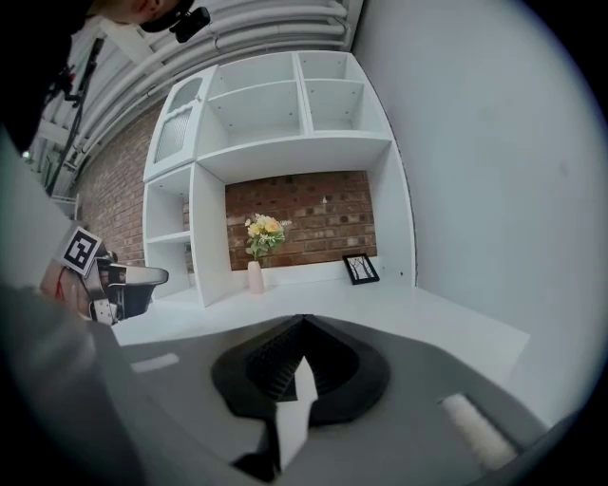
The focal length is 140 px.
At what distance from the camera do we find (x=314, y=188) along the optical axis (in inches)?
27.26

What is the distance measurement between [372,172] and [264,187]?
20.40 inches

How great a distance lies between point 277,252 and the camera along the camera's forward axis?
0.695 metres

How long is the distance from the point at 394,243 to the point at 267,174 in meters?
0.592

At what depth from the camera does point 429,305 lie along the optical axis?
27.2cm

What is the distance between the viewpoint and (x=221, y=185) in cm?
56.9

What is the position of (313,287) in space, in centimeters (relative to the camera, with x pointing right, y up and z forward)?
(3.1, -17.8, 54.5)

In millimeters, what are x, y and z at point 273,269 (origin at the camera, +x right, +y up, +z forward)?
(-139, -119, 608)

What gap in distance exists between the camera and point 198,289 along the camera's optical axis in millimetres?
384

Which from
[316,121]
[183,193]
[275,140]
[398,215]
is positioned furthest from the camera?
[316,121]

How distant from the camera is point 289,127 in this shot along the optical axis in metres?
0.603

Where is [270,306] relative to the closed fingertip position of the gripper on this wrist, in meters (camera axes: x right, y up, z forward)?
(-0.097, -0.140, 0.295)

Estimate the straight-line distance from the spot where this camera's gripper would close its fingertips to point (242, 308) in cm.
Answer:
37.2

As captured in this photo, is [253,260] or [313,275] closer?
[313,275]

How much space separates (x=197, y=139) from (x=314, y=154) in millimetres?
434

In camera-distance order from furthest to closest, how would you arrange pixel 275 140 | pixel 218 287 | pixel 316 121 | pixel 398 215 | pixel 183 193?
pixel 316 121, pixel 183 193, pixel 218 287, pixel 398 215, pixel 275 140

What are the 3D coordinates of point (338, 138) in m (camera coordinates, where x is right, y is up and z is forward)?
(0.105, 0.326, 0.385)

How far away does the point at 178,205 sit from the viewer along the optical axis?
0.563 metres

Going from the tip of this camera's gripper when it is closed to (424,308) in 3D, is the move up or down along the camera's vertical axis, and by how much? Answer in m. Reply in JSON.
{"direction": "down", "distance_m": 0.107}

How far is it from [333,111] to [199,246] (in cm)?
82.6

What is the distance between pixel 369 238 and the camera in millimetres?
703

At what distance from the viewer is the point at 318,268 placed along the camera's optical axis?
0.608 metres

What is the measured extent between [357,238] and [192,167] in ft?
2.500

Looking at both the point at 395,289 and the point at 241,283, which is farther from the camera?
the point at 241,283

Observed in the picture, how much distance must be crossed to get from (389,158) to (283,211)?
19.93 inches

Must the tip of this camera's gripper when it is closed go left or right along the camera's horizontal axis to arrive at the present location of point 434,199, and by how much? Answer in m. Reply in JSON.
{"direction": "right", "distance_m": 0.376}

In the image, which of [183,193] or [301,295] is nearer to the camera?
[301,295]
